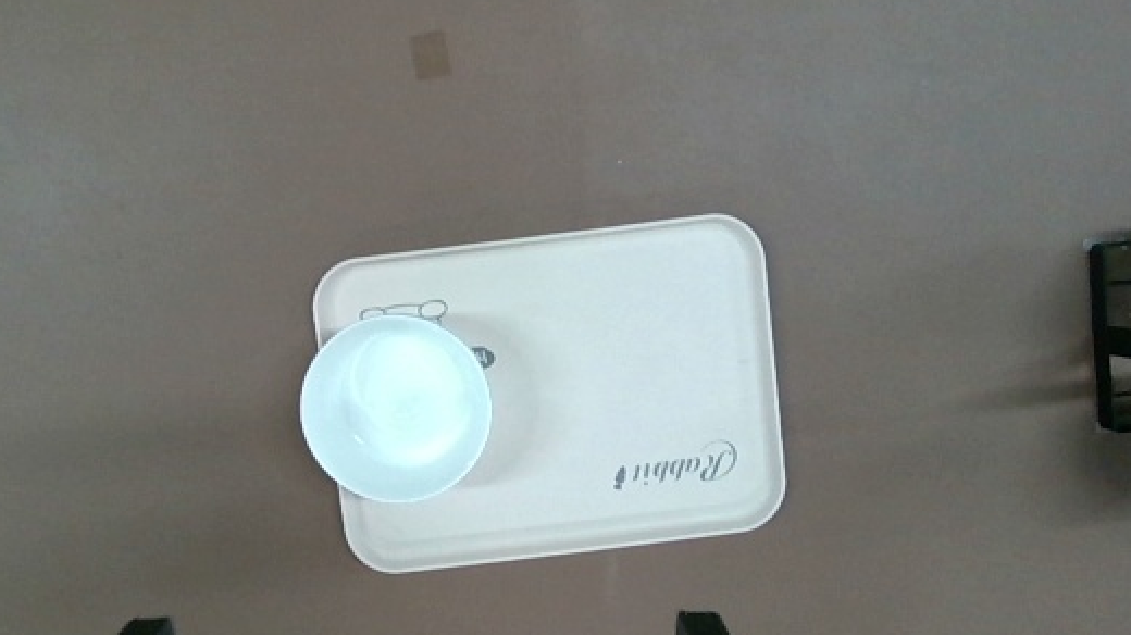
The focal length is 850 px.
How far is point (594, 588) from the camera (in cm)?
59.4
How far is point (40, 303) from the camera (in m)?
0.579
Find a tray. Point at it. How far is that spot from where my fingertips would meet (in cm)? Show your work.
Where the fingertips would meet: at (430, 630), depth: about 16.4 cm
Tray: at (623, 335), depth: about 57.7 cm
Ahead = object depth - fingertip depth = 57.7 - 16.4 = 41.3 cm
Right of the fingertips: about 10.6 cm
Down from the fingertips: about -4.6 cm
Total distance = sqrt(ahead^2 + right^2 + down^2) = sqrt(41.3^2 + 10.6^2 + (-4.6)^2) = 42.9 cm
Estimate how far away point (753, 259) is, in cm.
57.0
